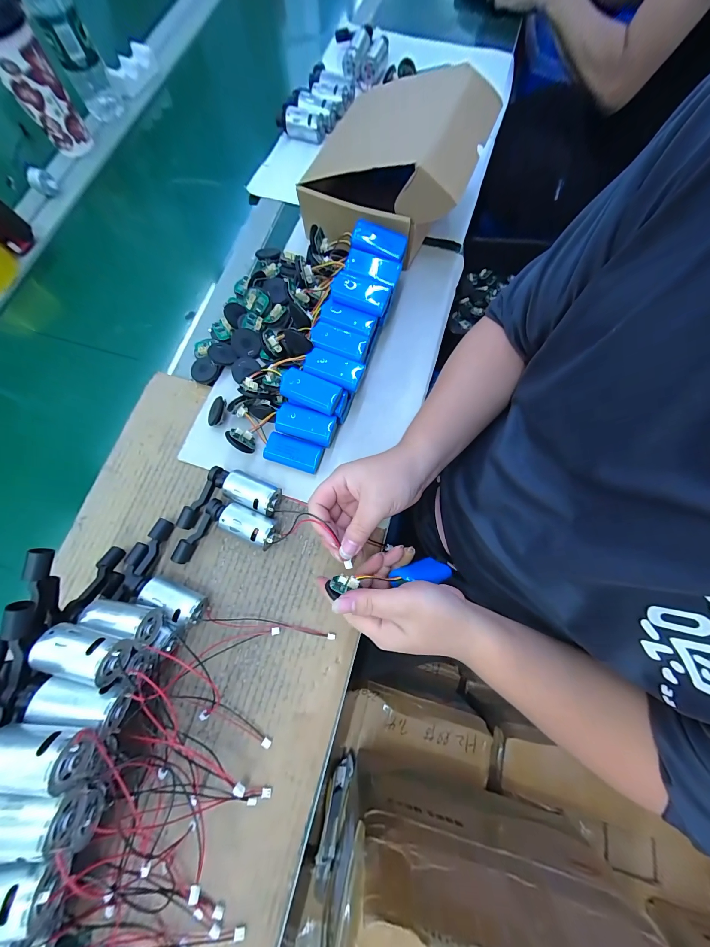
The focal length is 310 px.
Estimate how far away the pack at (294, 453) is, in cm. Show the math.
Edge pixels: (265, 444), (320, 463)
Physical size ≈ 7.1 cm
Apparent size = √((320 - 265)² + (463 - 444)²) = 58 px
Distance from the camera = focal length · physical size / apparent size = 310 · 7.1 / 58 = 37.9 cm
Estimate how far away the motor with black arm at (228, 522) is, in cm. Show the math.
Edge pixels: (172, 552), (277, 534)
Physical size ≈ 12.1 cm
Apparent size = √((277 - 172)² + (552 - 534)²) = 107 px
Distance from the camera = focal length · physical size / apparent size = 310 · 12.1 / 107 = 35.1 cm
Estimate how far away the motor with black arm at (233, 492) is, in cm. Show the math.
Edge pixels: (182, 511), (281, 497)
Physical size ≈ 11.7 cm
Apparent size = √((281 - 182)² + (511 - 497)²) = 100 px
Distance from the camera = focal length · physical size / apparent size = 310 · 11.7 / 100 = 36.3 cm
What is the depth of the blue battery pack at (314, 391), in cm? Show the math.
Edge pixels: (280, 380), (339, 405)
Physical size ≈ 7.5 cm
Apparent size = √((339 - 280)² + (405 - 380)²) = 64 px
Distance from the camera = focal length · physical size / apparent size = 310 · 7.5 / 64 = 36.3 cm
